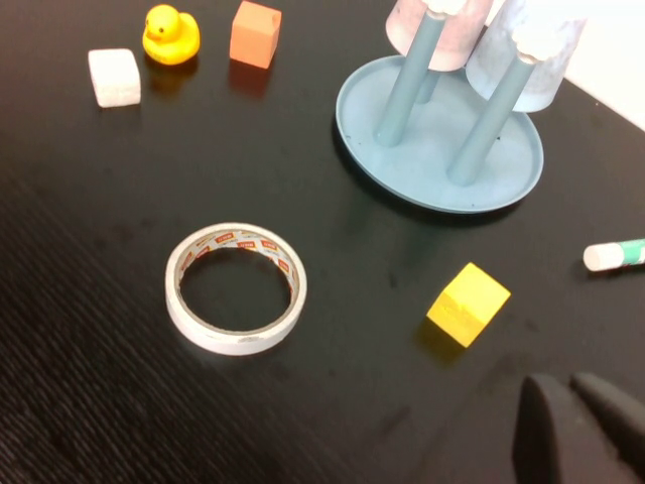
<question>In cm, what is the displacement from the camera's optical center to the tape roll? Use the axes x forward, y right, z up.</question>
<answer>(37.4, -5.6, 0.8)</answer>
